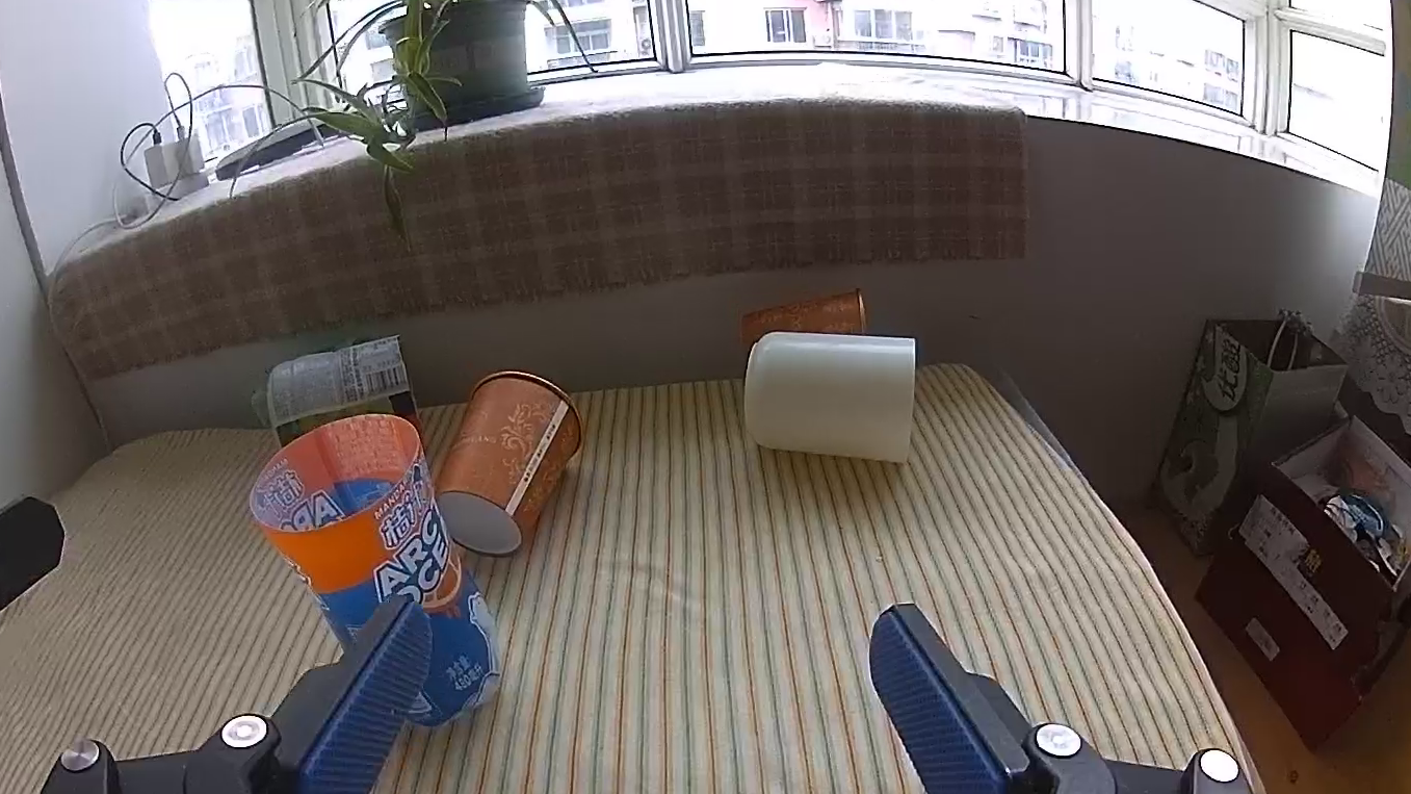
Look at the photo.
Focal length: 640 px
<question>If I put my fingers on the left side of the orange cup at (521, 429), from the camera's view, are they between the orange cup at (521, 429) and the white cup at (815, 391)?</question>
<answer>No.</answer>
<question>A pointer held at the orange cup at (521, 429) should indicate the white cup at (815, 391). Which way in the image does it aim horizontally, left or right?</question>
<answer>Right.</answer>
